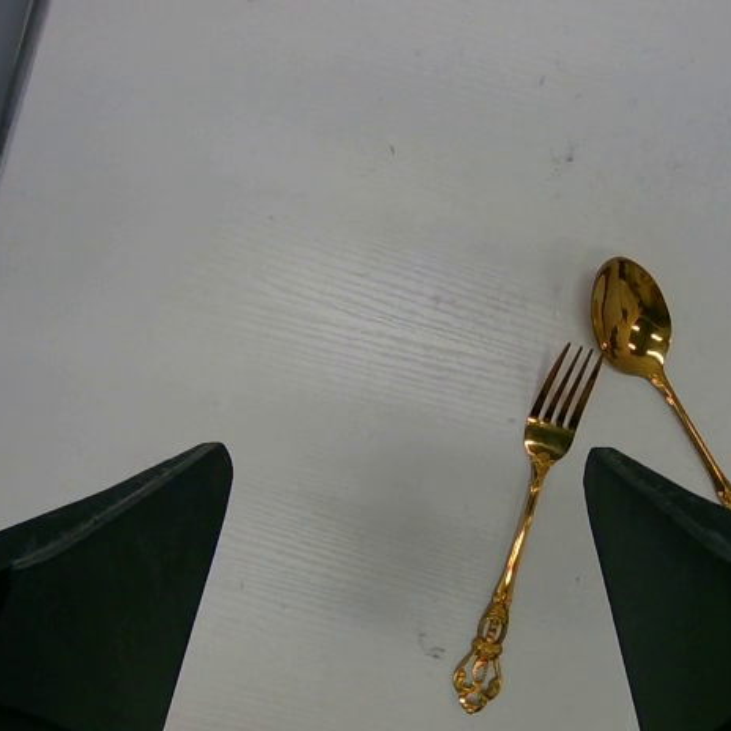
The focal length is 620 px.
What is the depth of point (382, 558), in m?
0.326
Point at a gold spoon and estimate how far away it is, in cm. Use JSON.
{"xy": [630, 315], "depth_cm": 30.7}
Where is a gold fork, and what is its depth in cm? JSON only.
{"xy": [550, 432], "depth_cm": 32.7}
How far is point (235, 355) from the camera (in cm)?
32.5
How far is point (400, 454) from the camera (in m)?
0.327
